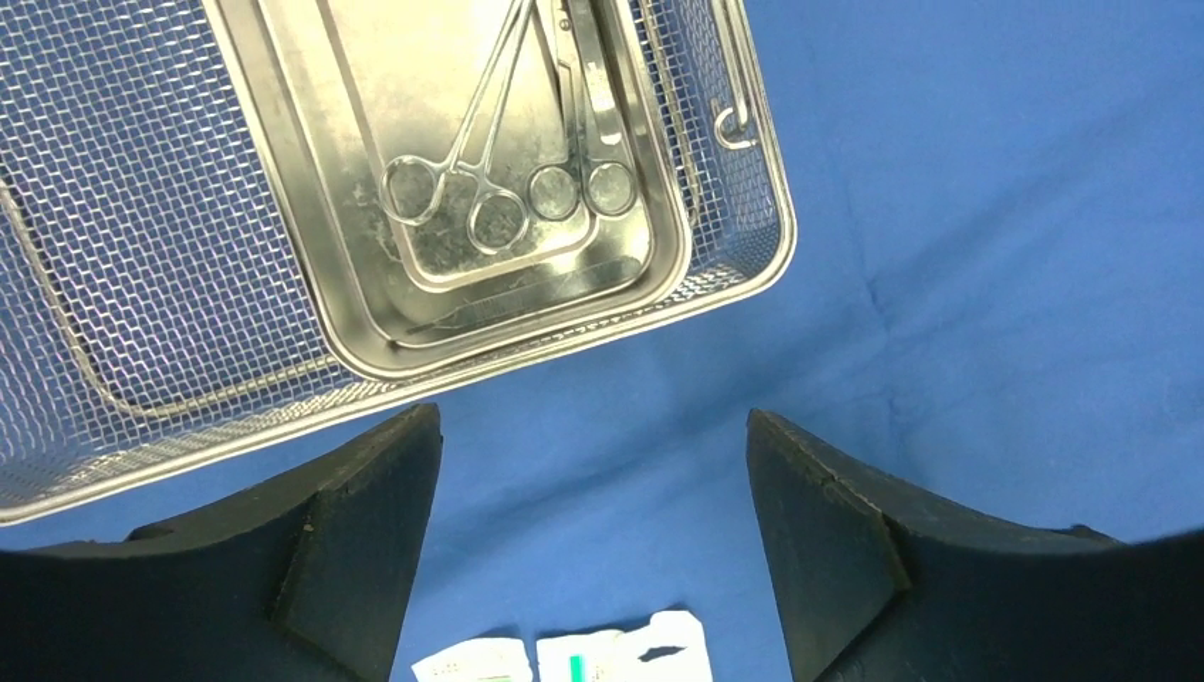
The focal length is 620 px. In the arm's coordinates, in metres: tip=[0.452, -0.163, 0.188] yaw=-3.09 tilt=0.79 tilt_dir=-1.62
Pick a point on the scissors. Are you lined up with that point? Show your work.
Scissors: pixel (453, 166)
Where the gripper would land if lowered straight down: (566, 353)
Gap right in the image: about -0.052 m
Gap up in the image: about 0.090 m
Image right, in the arm's axes = (cos(yaw), sin(yaw)) = (cos(-3.09), sin(-3.09)) = (-0.999, -0.052)
Image up, in the arm's axes = (-sin(yaw), cos(yaw)) = (0.052, -0.999)
Move = gap right * image right + gap up * image up = -0.052 * (-0.999, -0.052) + 0.090 * (0.052, -0.999) = (0.057, -0.087) m
Goal = tip + move = (0.452, -0.163) + (0.057, -0.087) = (0.509, -0.250) m
Length of the move = sqrt(0.057^2 + (-0.087)^2) = 0.104 m
Lined up (within 0.02 m)? 0.104 >= 0.02, so no
